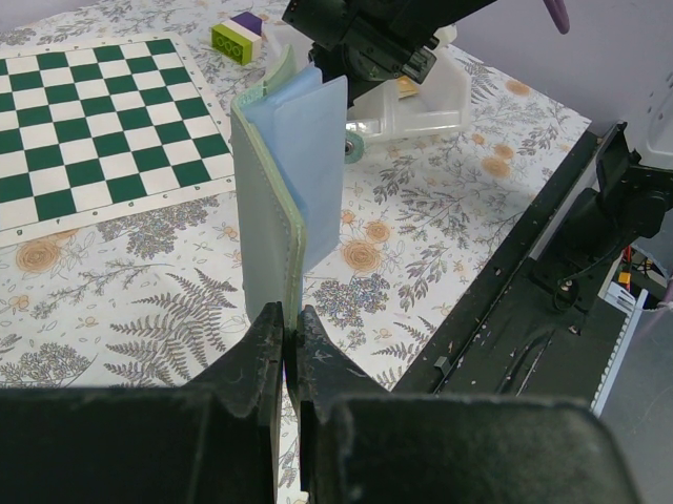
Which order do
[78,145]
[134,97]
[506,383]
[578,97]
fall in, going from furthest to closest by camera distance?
1. [578,97]
2. [134,97]
3. [78,145]
4. [506,383]

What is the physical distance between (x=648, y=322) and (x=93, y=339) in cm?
57.0

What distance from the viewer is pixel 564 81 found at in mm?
773

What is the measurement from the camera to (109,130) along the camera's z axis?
1.712 feet

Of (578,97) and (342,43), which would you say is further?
(578,97)

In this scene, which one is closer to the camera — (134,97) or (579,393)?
(579,393)

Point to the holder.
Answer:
(273, 201)

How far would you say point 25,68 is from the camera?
55.5 centimetres

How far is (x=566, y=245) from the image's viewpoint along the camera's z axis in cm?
55.1

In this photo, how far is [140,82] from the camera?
58.3 cm

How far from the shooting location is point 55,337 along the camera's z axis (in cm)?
36.9

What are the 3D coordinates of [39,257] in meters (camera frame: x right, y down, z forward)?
(-0.286, 0.005, 0.408)

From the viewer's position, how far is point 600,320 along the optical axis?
505mm

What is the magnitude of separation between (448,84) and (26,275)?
546mm

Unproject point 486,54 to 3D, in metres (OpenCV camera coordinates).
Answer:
(0.259, -0.346, 0.814)

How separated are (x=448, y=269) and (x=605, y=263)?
7.35 inches

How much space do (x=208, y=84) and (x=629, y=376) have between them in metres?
0.604

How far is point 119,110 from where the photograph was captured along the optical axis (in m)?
0.546
